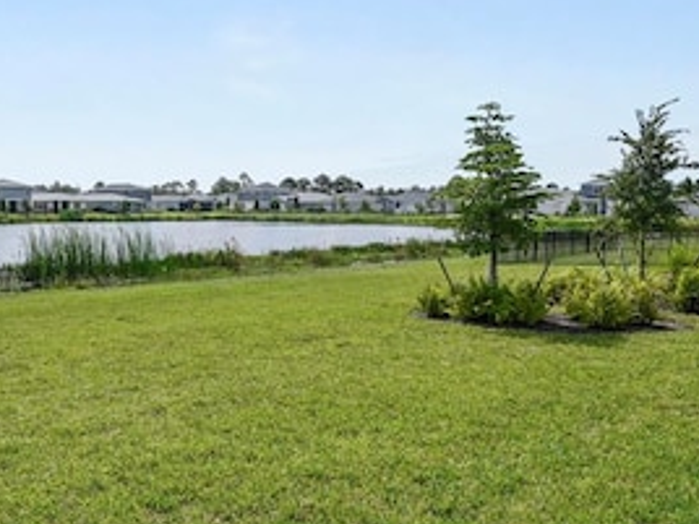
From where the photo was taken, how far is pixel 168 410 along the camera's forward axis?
20.8 ft

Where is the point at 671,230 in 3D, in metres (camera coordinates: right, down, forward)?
(6.18, -0.63, 16.74)

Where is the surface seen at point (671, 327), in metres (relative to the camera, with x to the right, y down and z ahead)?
(4.20, 0.86, 11.42)

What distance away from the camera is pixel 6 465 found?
4963 millimetres

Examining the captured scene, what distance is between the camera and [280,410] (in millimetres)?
6447

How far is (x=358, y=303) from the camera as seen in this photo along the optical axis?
1374cm

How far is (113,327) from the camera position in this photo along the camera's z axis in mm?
10841

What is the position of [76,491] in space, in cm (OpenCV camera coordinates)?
(-162, 136, 455)

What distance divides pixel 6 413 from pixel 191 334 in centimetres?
405

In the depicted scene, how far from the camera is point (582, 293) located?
1160cm

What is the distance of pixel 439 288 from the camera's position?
12.6m

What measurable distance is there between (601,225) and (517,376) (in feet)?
37.5

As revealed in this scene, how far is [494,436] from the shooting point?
234 inches

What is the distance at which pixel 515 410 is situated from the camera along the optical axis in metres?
6.69

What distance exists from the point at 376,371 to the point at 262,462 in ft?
10.0

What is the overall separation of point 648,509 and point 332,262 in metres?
23.2

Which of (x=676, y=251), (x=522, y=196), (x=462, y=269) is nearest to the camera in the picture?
(x=522, y=196)

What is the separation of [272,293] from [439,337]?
6170 millimetres

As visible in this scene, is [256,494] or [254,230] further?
[254,230]

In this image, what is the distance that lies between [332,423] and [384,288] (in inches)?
424

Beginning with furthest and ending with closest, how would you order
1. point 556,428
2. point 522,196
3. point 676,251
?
point 676,251
point 522,196
point 556,428

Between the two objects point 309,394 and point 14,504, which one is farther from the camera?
point 309,394

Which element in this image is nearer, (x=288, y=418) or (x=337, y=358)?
(x=288, y=418)
